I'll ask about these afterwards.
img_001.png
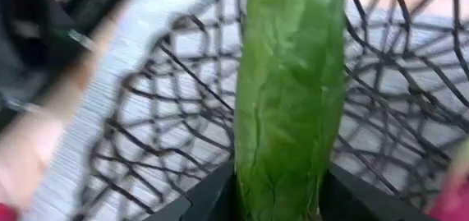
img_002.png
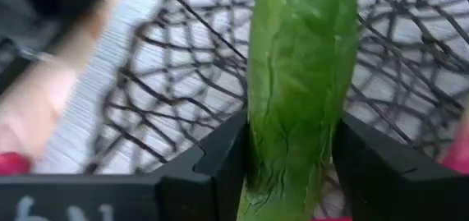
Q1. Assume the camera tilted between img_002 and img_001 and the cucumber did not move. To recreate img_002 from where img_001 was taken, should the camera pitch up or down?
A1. down

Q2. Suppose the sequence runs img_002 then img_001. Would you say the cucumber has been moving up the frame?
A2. no

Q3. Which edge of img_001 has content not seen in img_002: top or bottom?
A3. top

